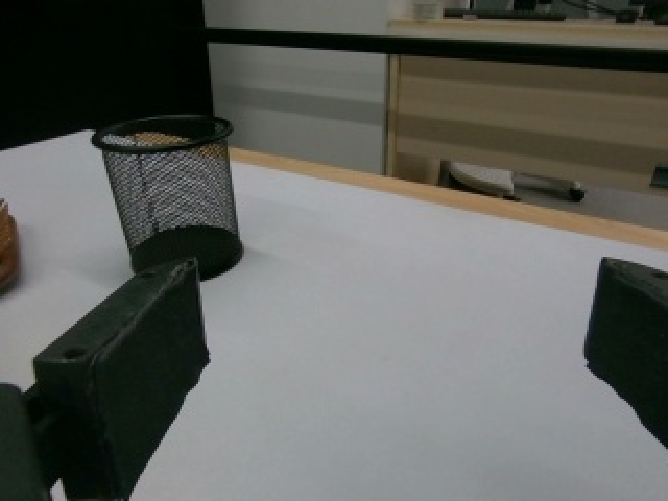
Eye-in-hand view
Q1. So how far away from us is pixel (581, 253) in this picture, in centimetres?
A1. 35.1 cm

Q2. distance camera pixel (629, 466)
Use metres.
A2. 0.189 m

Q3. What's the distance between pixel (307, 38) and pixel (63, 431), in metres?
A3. 1.276 m

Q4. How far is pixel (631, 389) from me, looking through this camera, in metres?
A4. 0.085 m

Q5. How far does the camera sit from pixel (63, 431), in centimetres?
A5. 6.2 cm

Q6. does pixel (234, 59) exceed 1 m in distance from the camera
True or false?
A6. true

